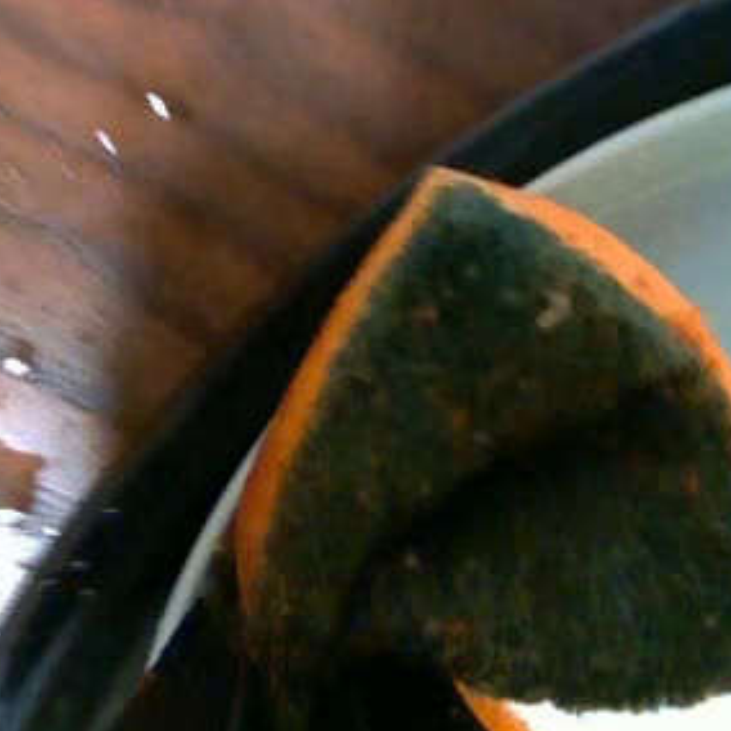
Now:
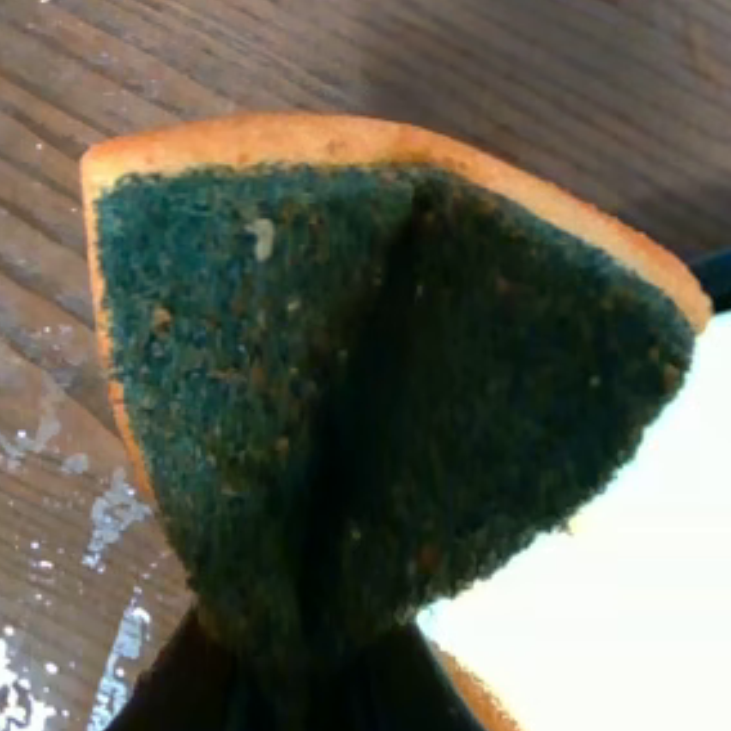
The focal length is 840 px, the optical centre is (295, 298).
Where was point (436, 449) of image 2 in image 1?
on the gripper
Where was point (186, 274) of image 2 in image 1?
moved
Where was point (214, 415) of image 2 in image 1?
moved
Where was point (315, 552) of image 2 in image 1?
on the gripper
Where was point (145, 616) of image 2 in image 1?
out of view
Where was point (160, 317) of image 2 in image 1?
moved
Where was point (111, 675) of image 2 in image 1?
out of view
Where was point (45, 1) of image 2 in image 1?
out of view
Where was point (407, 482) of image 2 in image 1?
on the gripper
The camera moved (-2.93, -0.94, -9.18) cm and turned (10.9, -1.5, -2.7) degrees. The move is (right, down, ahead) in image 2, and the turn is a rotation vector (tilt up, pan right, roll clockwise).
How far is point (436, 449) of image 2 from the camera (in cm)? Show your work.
Same point in image 1: it moves with the camera, so can't triangulate
Depth: about 7.3 cm
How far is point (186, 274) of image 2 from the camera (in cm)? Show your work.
Same point in image 1: it moved, so can't triangulate
Depth: about 7.1 cm
